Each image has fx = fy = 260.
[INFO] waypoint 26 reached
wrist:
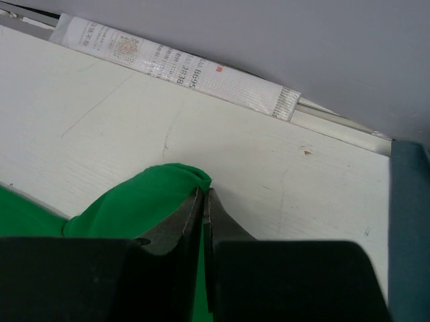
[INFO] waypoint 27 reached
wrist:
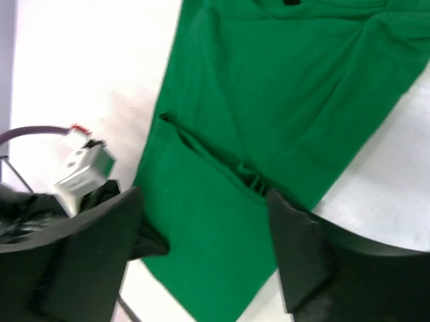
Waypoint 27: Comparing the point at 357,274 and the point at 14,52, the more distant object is the point at 14,52.
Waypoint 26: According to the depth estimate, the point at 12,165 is 28.3 centimetres from the camera.
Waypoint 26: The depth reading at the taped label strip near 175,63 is 29.4 centimetres.
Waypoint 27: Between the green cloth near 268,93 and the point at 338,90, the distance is 6.2 centimetres.
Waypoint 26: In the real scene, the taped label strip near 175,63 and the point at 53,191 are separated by 18.7 centimetres, point to point.
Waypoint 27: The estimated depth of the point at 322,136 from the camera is 22.4 centimetres.
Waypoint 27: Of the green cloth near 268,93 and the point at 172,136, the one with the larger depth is the point at 172,136.
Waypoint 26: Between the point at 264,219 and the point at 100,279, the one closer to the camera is the point at 100,279.
